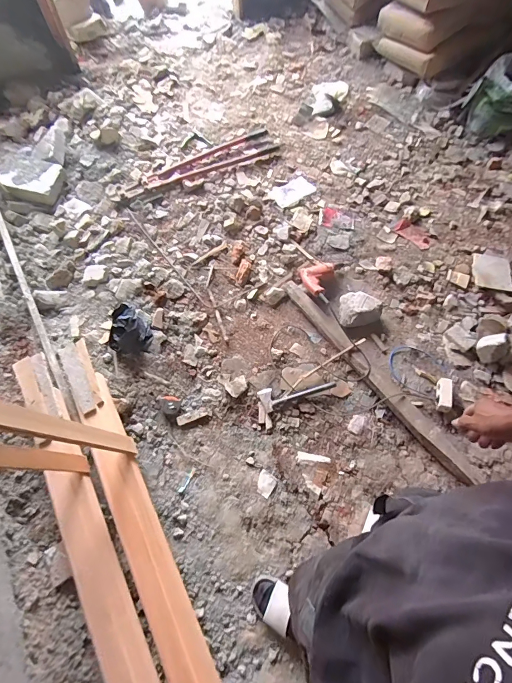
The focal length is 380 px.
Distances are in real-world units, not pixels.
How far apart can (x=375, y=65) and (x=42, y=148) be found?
1866mm

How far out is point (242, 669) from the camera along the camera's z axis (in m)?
1.006

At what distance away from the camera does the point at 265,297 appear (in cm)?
155.2

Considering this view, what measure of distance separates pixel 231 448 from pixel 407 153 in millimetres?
1651

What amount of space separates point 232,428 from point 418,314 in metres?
0.876

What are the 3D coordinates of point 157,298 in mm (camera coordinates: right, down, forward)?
(-402, -173, 1529)

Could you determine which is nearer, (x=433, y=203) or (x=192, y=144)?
(x=433, y=203)

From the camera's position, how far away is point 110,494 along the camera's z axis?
3.725ft

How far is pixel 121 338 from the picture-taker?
4.516 ft

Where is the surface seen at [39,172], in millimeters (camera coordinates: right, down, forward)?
(-1036, -808, 1804)

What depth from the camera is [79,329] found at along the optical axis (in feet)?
4.878

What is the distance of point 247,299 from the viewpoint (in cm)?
155.0

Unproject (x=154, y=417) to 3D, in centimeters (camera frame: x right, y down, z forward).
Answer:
(-36.0, 26.9, 134.1)

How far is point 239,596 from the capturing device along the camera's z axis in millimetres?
1095

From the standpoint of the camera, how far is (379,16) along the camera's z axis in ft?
6.796

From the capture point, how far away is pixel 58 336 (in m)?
1.465

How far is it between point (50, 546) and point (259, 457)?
682 mm

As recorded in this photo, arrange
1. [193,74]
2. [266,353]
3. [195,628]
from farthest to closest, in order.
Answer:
[193,74], [266,353], [195,628]

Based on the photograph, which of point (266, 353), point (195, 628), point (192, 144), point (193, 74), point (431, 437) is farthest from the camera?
point (193, 74)

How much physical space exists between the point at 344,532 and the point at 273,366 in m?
0.602

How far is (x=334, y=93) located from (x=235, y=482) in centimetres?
205.4

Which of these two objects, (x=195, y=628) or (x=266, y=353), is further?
(x=266, y=353)

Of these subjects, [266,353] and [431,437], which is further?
[266,353]
